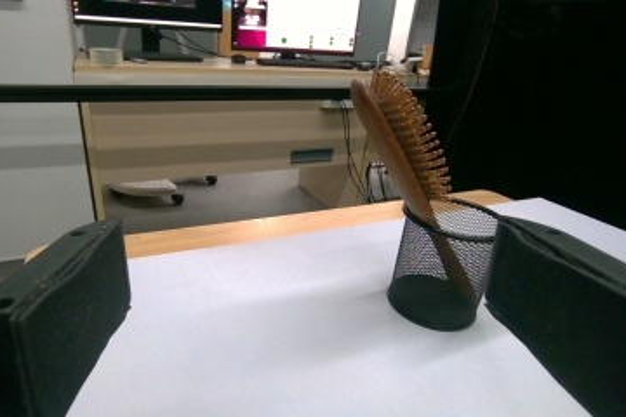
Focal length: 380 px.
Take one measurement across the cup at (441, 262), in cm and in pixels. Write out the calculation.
True size ≈ 12.3 cm
Endpoints: (429, 326), (454, 200)
Size in the image = √((454 - 429)² + (326 - 200)²) = 128 px
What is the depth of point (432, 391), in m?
0.275
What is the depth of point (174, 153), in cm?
145.7
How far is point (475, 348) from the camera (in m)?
0.318
